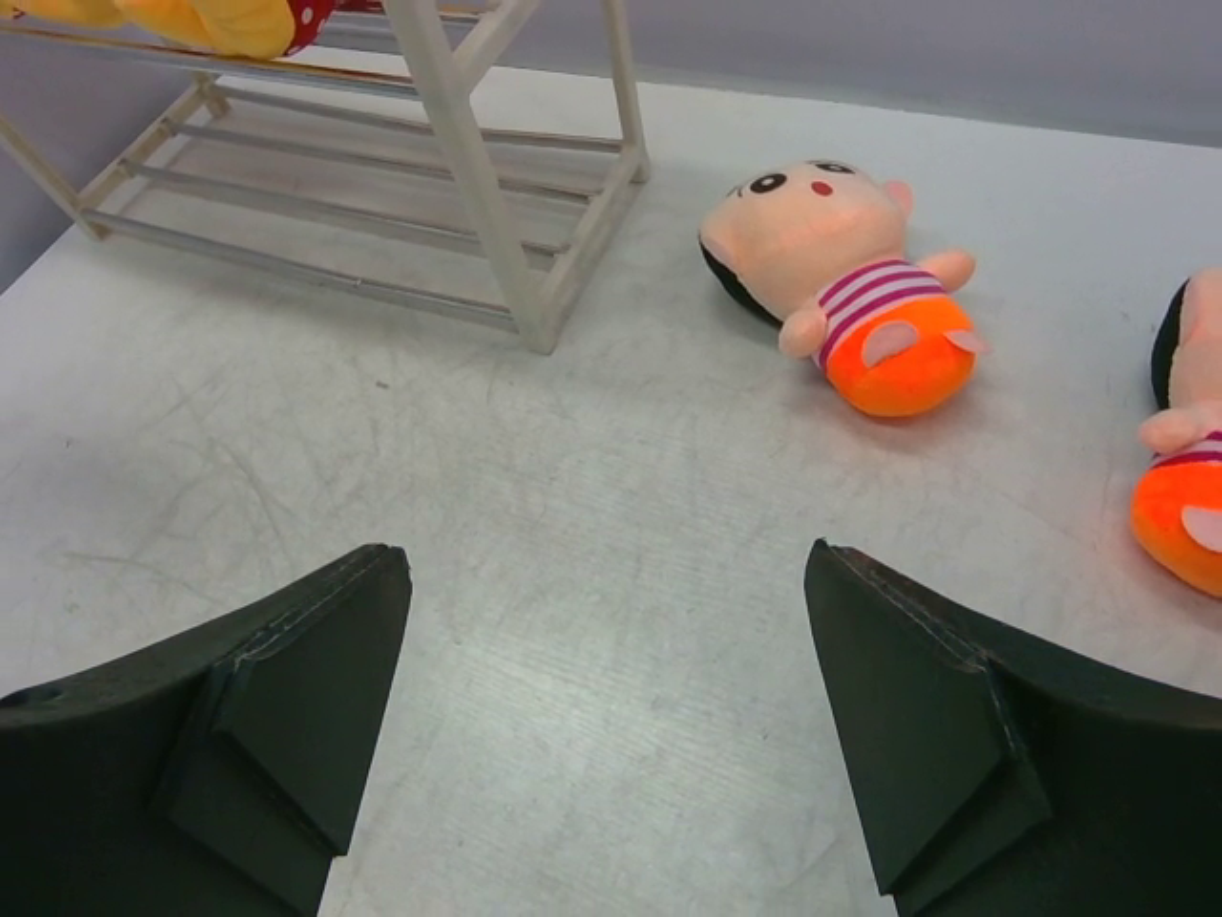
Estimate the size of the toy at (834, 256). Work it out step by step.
Real size: about 16.2 cm
Edges: (761, 176), (956, 391)
Size in pixels = sqrt((956 - 761)^2 + (391 - 176)^2) = 290 px
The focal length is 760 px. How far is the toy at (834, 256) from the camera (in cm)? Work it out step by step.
Distance from the camera = focal length * real size / size in pixels = 760 * 16.2 / 290 = 42.5 cm
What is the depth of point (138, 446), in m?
0.52
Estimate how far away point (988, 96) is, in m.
0.57
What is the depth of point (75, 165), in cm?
67.2
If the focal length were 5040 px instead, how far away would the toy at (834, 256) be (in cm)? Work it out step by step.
Distance from the camera = focal length * real size / size in pixels = 5040 * 16.2 / 290 = 281.5 cm
